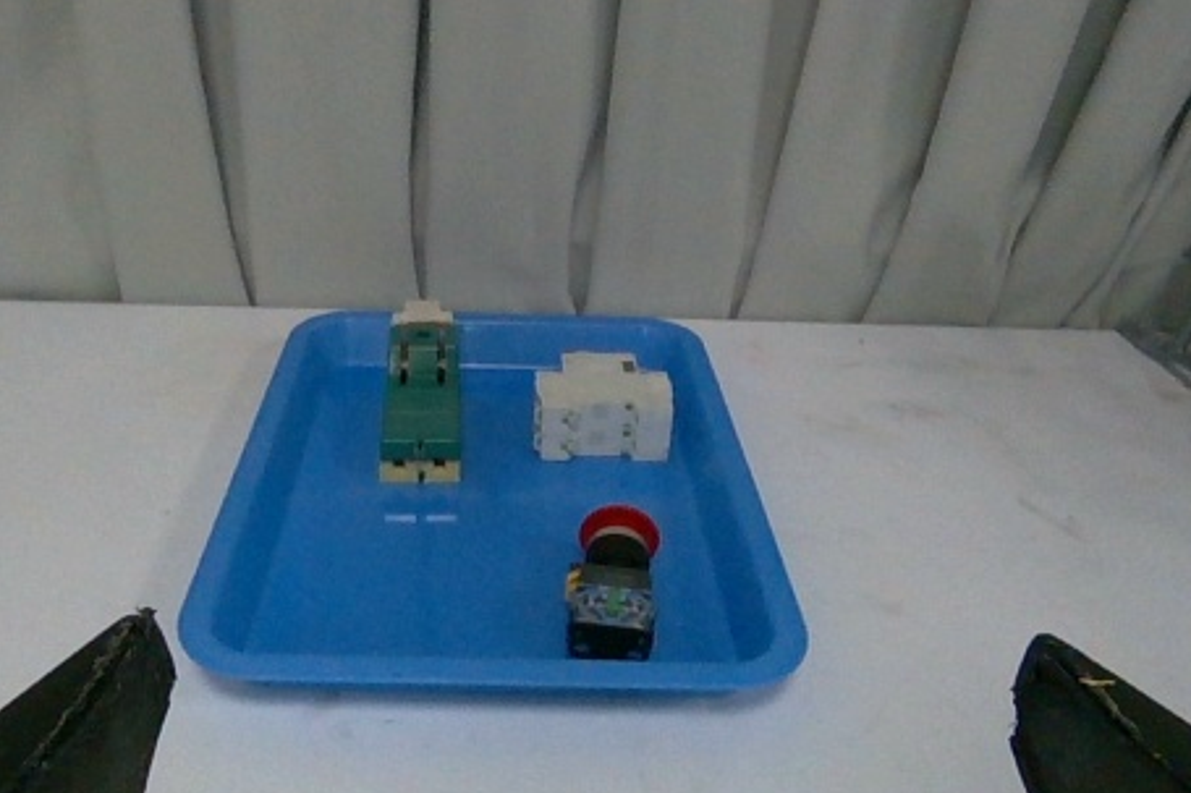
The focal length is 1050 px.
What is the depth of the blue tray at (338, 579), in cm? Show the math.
True span ≈ 26.0 cm
Edges: (229, 496), (763, 509)
Apparent span = √((763 - 229)² + (509 - 496)²) = 534 px
Depth = focal length × true span / apparent span = 1050 × 26.0 / 534 = 51.1 cm
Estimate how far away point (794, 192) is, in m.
0.693
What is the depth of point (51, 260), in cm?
74.7
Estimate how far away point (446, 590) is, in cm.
50.0
